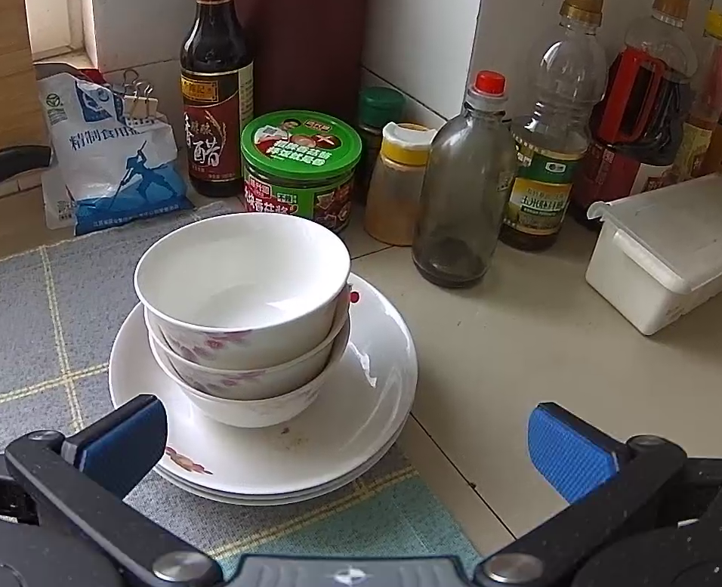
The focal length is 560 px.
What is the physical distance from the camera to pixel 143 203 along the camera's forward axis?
473mm

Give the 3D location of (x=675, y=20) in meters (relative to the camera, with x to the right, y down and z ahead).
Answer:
(0.295, -0.250, 0.419)

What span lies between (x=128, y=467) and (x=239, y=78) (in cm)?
42.1

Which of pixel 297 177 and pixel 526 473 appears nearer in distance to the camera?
pixel 526 473

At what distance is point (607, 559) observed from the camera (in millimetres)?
55

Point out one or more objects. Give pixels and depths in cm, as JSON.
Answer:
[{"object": "dark red knife block", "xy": [305, 13], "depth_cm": 46.4}]

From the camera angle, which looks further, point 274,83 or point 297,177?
point 274,83

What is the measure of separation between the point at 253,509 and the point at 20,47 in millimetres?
433

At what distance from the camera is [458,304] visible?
449 millimetres

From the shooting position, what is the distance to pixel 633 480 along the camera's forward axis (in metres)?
0.079

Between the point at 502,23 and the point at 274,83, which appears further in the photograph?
the point at 274,83

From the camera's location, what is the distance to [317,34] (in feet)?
1.580

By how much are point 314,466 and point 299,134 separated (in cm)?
29.1

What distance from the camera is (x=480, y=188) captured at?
0.401 meters

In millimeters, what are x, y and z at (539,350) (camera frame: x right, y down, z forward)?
(137, 44, 417)

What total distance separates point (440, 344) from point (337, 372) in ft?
0.293

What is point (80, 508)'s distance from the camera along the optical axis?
0.066 metres

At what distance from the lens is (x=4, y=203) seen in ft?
1.637
